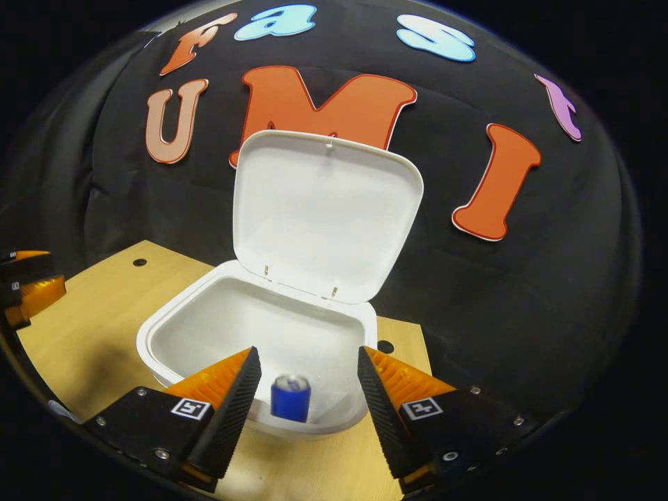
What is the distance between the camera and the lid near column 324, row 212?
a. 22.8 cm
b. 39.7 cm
a

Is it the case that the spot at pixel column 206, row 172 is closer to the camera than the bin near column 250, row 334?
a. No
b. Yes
a

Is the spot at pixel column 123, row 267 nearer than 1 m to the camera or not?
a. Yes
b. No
a

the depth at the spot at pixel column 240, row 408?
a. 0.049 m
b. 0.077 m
b

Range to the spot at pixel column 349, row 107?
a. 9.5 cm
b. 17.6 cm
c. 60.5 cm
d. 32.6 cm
d

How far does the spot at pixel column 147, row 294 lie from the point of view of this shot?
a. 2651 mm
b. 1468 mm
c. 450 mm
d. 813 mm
c

